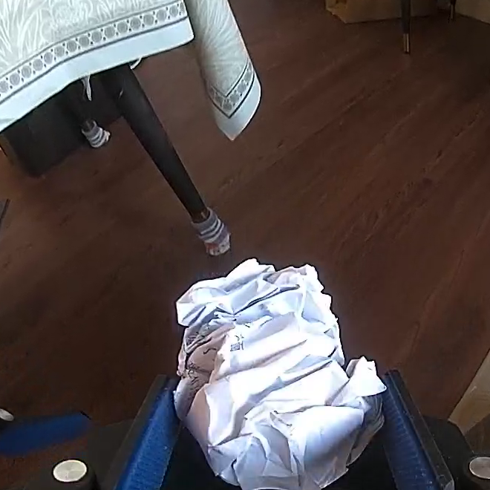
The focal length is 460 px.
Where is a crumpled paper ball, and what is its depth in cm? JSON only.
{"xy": [275, 393], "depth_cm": 9.9}
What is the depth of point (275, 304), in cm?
11.3
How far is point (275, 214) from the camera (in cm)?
87.7
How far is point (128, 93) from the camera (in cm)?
56.1
